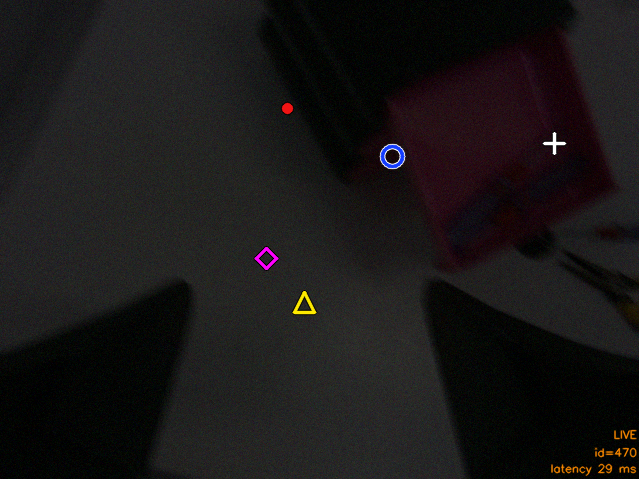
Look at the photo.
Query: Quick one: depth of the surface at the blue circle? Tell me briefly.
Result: 39.0 centimetres.
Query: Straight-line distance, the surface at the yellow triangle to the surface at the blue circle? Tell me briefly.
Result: That's roughly 17.1 centimetres.
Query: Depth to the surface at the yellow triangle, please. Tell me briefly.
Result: Estimated at 39.1 centimetres.
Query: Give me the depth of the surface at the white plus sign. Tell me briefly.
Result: About 33.5 centimetres from the camera.
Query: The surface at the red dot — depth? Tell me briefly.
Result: About 44.3 centimetres from the camera.
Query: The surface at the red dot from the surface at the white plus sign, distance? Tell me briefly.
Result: Straight line: 27.3 centimetres.
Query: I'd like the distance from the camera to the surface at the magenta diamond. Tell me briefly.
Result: I'd estimate 39.8 centimetres.
